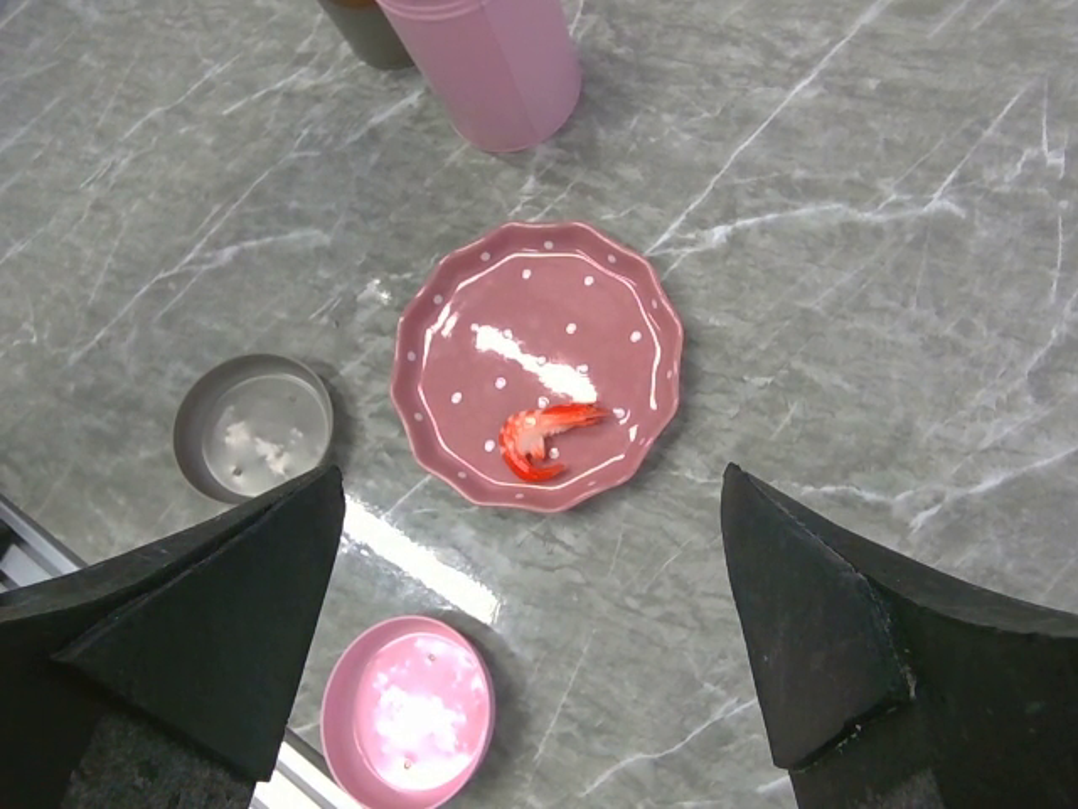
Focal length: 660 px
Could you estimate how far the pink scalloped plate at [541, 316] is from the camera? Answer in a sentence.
Seen from the camera, the pink scalloped plate at [541, 316] lies at a depth of 451 millimetres.
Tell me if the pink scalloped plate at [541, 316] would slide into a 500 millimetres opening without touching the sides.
Yes.
